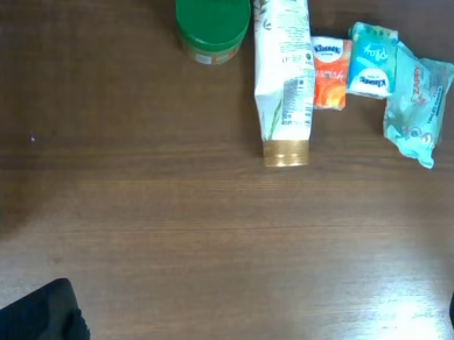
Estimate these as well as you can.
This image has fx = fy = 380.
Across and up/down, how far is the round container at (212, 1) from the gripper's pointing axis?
48 mm left; 55 mm up

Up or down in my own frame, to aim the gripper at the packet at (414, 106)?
down

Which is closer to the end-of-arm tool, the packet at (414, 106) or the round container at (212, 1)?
the round container

